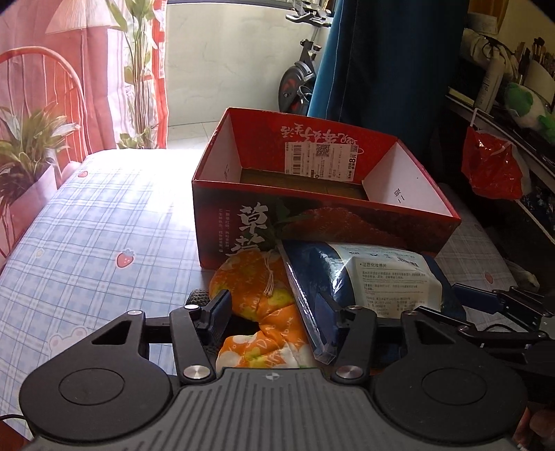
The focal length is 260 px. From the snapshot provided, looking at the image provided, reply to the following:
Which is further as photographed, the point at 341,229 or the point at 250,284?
the point at 341,229

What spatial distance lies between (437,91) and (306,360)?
56.8cm

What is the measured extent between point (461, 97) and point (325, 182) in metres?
0.418

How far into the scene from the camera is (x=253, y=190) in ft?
0.751

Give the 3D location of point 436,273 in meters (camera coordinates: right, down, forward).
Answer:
(0.145, 0.035, 0.197)

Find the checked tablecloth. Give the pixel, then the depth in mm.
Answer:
[86, 225], 328 mm

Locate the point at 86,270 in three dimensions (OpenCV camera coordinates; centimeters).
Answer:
(-24.7, 4.8, 27.6)

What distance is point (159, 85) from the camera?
30.64 inches

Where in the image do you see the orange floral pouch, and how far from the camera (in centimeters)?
[256,287], 22.5 centimeters

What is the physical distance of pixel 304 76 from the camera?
56.43 inches

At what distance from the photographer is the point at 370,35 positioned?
1.219 ft

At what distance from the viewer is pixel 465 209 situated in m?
0.525

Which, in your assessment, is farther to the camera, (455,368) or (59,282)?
(59,282)

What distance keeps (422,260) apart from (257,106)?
2.072 meters

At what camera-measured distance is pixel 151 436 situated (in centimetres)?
3.6

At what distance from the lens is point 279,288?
0.223 m

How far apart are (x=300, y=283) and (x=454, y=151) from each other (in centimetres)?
65.7

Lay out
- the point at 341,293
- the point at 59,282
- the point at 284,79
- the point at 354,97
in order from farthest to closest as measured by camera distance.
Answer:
the point at 284,79, the point at 354,97, the point at 59,282, the point at 341,293

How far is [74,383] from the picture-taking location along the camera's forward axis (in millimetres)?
43
